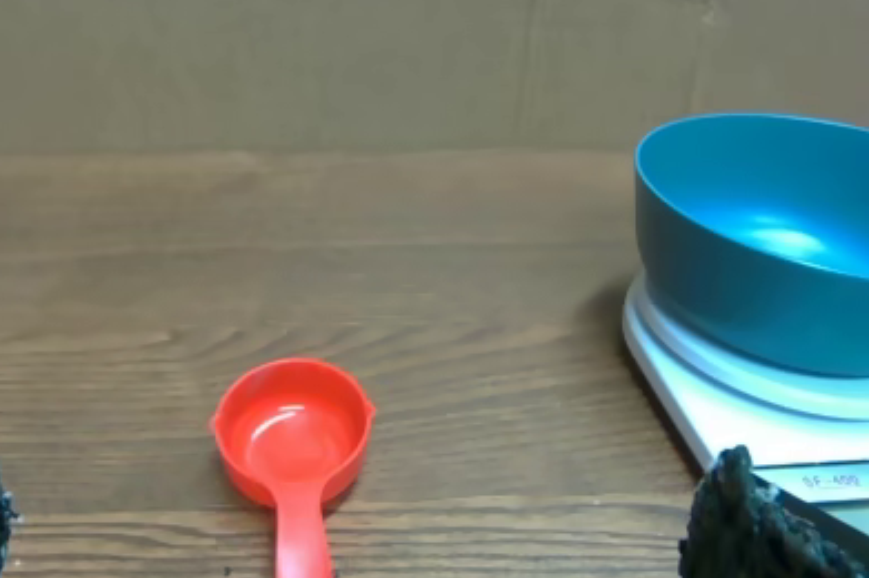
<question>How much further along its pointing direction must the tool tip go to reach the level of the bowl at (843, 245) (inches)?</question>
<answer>Something like 10.8 inches.</answer>
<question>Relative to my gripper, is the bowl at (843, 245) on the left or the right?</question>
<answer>Looks like right.</answer>
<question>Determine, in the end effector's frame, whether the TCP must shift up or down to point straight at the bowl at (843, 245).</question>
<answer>The gripper should go down.</answer>
